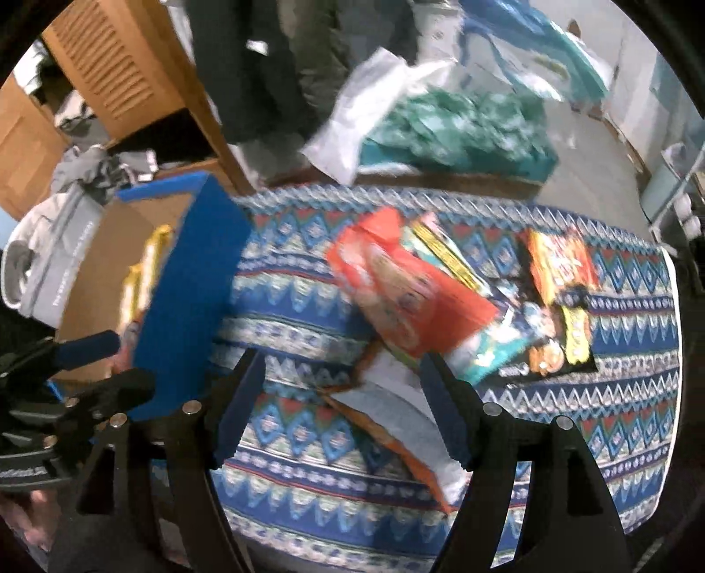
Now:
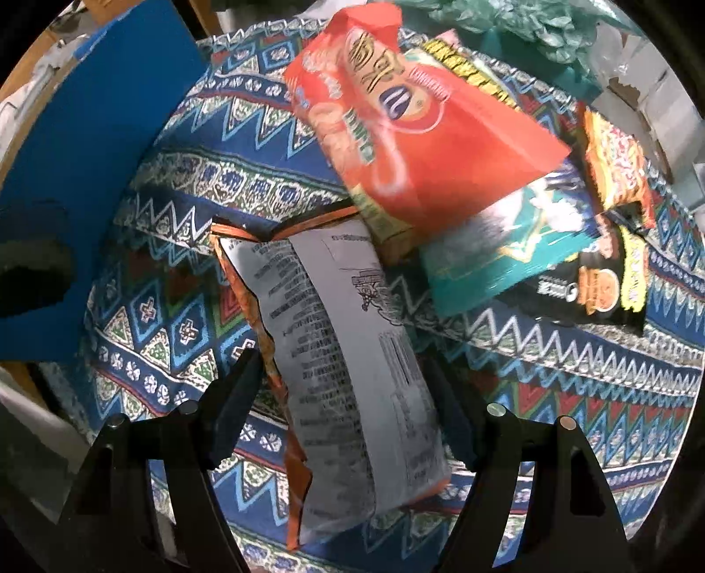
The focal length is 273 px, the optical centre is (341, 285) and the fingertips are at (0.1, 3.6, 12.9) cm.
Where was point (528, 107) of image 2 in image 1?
[492, 236]
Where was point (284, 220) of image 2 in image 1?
[352, 363]
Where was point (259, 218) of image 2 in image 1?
[337, 364]
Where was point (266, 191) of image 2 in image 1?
[335, 346]
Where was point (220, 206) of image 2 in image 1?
[309, 359]
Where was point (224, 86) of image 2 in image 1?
[283, 264]
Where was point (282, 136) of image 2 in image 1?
[334, 305]
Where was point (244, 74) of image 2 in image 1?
[295, 253]
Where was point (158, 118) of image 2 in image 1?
[229, 280]
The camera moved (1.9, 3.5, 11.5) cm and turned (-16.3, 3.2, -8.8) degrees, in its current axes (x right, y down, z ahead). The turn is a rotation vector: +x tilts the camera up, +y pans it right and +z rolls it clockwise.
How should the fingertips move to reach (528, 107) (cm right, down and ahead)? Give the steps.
Same point in image 1: (492, 236)
Lens distortion: too large to triangulate
Estimated depth ~ 13.7 cm
Right of the camera ~ 14.4 cm
Down from the camera ~ -13.6 cm
From the fingertips = (right, down, depth) - fingertips = (14.4, -13.6, 13.7) - (0.1, 3.6, 12.9) = (14.3, -17.2, 0.8) cm
Between the fingers? no
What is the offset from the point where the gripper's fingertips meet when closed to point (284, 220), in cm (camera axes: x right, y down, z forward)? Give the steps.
Same point in image 1: (352, 363)
Lens distortion: too large to triangulate
Estimated depth ~ 14.3 cm
Right of the camera = (x - centre x) * depth / focal length = (284 - 341) * 14.3 / 273 = -3.0 cm
Down from the camera = (y - centre y) * depth / focal length = (220 - 285) * 14.3 / 273 = -3.4 cm
From the fingertips = (right, down, depth) - fingertips = (-3.0, -3.4, 14.3) - (0.1, 3.6, 12.9) = (-3.1, -7.0, 1.4) cm
Between the fingers? no
